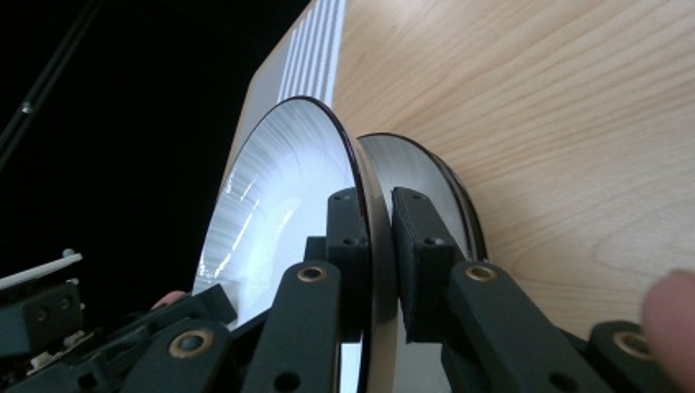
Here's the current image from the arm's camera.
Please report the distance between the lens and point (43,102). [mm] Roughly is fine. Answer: 902 mm from the camera.
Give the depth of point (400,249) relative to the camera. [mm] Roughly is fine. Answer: Estimated at 86 mm.
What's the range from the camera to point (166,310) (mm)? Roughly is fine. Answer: It's about 200 mm away.
